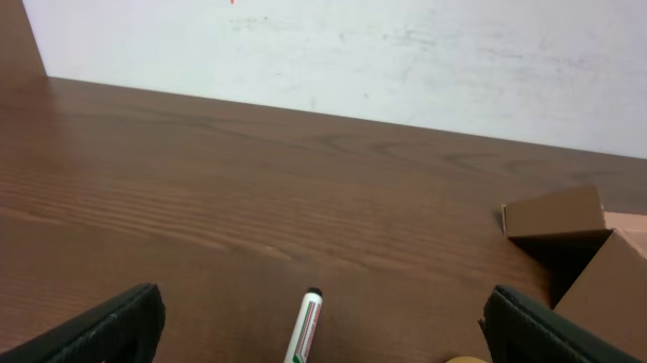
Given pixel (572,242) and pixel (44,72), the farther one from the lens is pixel (44,72).
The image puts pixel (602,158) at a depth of 59.1cm.
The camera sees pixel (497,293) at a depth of 8.9cm.
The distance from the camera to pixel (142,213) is 35.6cm.
